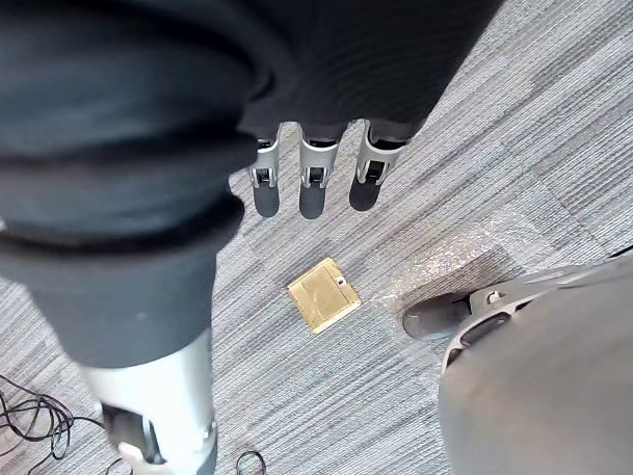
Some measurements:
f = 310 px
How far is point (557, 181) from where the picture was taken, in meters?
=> 0.554 m
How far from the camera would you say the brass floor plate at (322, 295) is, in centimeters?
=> 61.4 cm
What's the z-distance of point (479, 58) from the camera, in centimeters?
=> 60.4 cm
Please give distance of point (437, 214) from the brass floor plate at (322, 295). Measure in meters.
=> 0.260 m
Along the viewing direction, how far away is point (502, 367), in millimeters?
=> 148 mm
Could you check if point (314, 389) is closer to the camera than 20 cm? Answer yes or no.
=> no
